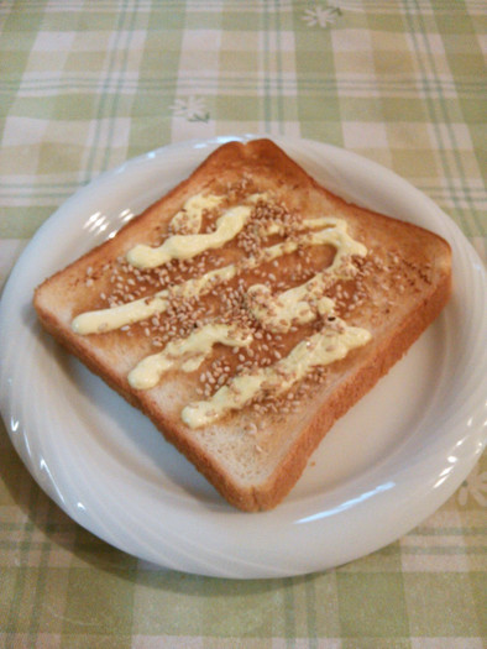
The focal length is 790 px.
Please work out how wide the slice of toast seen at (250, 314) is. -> I'd say 0.129 meters.
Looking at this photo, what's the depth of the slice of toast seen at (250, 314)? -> Roughly 0.287 meters.
